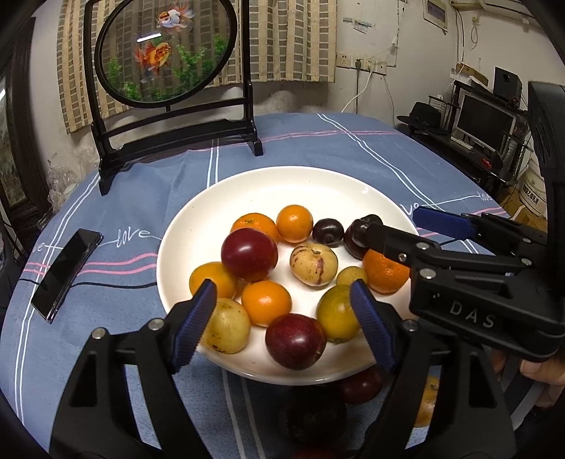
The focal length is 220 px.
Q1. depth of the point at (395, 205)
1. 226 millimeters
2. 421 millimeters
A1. 1

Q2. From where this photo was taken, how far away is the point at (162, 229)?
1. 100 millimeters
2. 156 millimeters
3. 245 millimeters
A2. 3

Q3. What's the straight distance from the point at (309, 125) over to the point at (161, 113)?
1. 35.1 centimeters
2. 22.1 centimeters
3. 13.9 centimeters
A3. 1

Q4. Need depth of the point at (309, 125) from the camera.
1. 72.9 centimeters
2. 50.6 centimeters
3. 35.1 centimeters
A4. 2

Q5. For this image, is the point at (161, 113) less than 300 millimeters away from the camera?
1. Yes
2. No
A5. 2

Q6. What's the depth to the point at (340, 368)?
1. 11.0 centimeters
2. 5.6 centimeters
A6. 1

